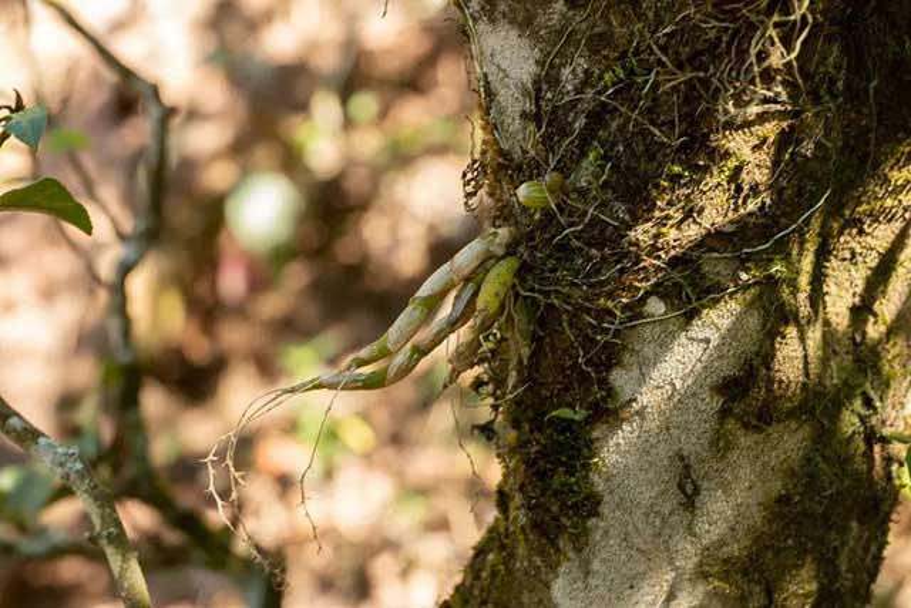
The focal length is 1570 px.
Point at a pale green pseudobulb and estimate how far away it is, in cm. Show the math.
Position in the image: (497, 286)
Edge pixels: (483, 315), (511, 257)
Size in pixels = √((511 − 483)² + (315 − 257)²) = 64 px
Actual size ≈ 2.8 cm
Depth = focal length × actual size / size in pixels = 1570 × 2.8 / 64 = 68.7 cm
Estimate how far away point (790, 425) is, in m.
0.682
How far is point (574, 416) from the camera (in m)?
0.690
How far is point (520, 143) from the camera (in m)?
0.686
